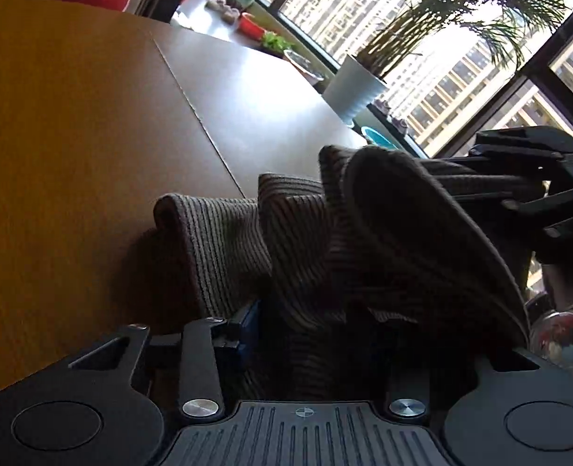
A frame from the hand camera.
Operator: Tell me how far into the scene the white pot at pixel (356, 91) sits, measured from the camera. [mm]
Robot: around 1890 millimeters
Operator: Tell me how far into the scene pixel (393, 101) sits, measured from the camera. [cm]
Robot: around 215.6 centimeters
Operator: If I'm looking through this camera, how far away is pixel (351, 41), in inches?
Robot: around 92.0 inches
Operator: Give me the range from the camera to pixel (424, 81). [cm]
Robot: around 198.2 centimeters
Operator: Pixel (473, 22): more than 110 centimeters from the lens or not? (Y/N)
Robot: Y
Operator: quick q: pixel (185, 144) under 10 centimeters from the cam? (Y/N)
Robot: N
